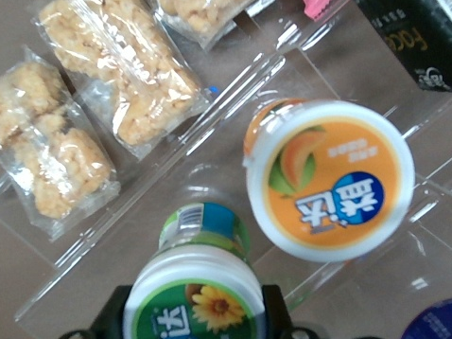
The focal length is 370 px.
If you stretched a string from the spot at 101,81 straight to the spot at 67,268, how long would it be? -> 17.0 cm
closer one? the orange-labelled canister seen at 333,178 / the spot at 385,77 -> the orange-labelled canister seen at 333,178
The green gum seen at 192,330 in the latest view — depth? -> 12.8 cm
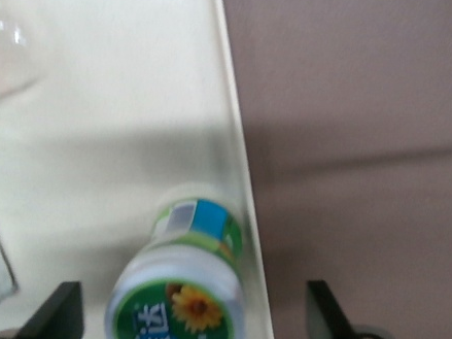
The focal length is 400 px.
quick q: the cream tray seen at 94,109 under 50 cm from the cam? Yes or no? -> yes
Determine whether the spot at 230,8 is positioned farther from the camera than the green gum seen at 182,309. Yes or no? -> yes
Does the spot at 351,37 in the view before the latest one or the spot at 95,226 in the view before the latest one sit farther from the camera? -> the spot at 95,226 in the view before the latest one
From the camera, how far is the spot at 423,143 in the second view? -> 21.4 cm
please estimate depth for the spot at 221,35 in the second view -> 19.9 cm
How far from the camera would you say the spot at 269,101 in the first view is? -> 27.4 cm
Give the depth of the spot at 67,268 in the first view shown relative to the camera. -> 31.4 cm
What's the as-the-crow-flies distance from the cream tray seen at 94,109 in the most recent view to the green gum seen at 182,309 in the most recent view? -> 12.1 cm
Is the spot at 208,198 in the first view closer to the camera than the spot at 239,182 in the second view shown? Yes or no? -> no
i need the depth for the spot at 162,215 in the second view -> 22.7 cm
